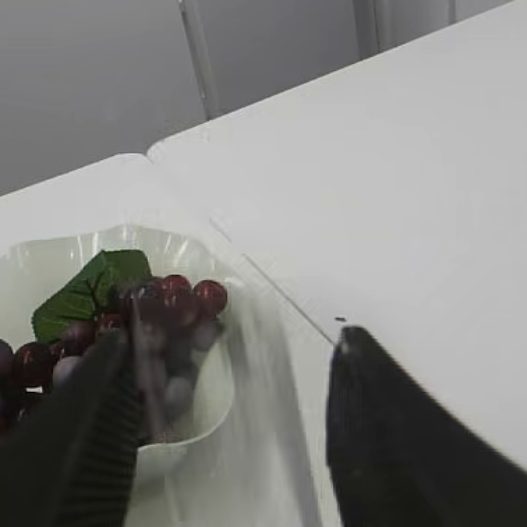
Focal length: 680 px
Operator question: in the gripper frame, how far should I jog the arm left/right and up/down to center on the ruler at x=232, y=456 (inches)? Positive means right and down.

(0.2, 6.7)

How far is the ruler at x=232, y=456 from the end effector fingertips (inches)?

8.9

